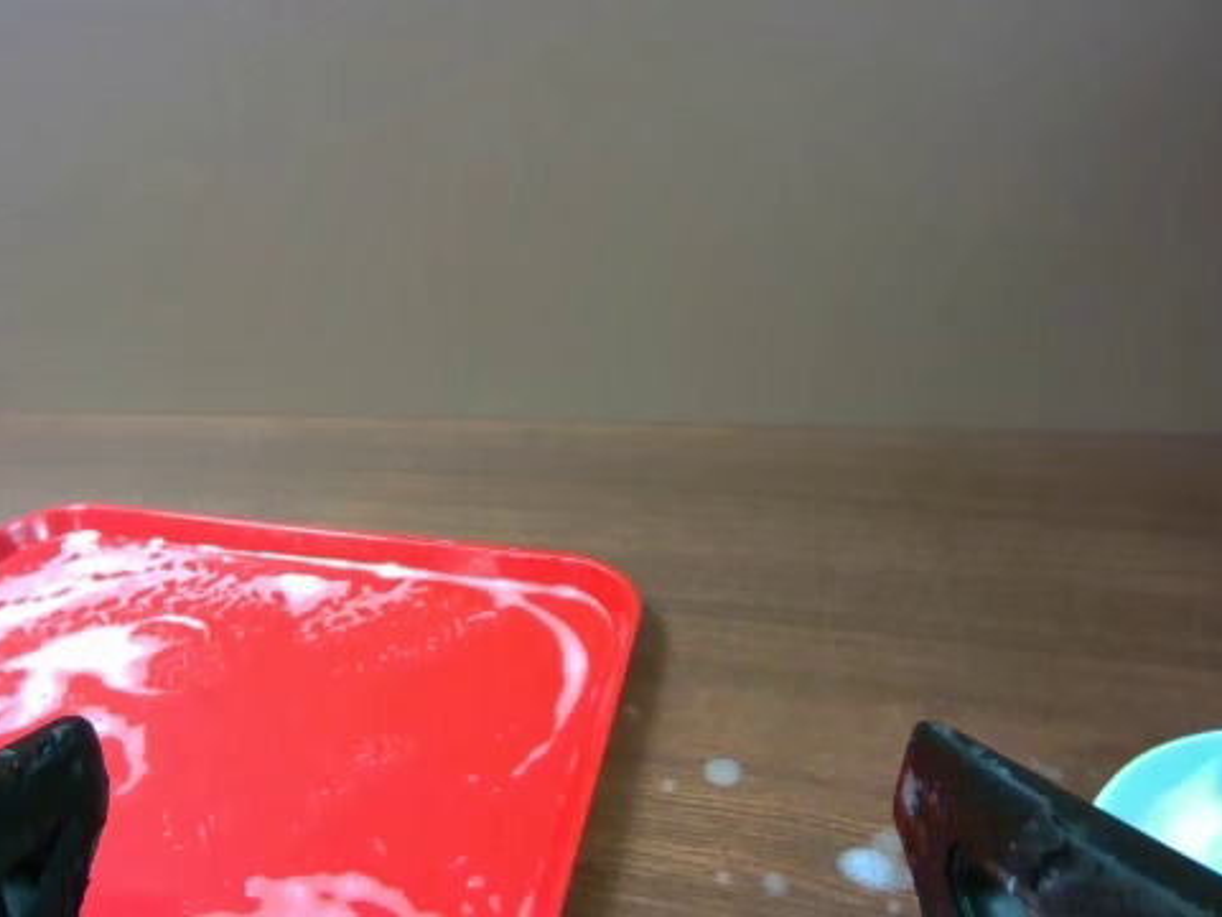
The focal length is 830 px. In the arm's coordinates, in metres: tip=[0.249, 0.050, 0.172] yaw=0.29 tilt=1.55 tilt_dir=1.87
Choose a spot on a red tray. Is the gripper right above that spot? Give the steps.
Red tray: at (342, 689)
Spot straight below the gripper: below the picture
Gap right in the picture ≈ -0.089 m
Gap up in the picture ≈ 0.224 m
Picture right, in the arm's axes = (cos(yaw), sin(yaw)) = (cos(0.29), sin(0.29)) = (0.958, 0.286)
Picture up, in the arm's axes = (-sin(yaw), cos(yaw)) = (-0.286, 0.958)
Move = gap right × picture right + gap up × picture up = -0.089 × (0.958, 0.286) + 0.224 × (-0.286, 0.958) = (-0.149, 0.189) m
Goal = tip + move = (0.249, 0.050) + (-0.149, 0.189) = (0.100, 0.239) m
Length of the move = √((-0.149)² + 0.189²) = 0.241 m
Lined up (within 0.02 m)? 0.241 ≥ 0.02, so no
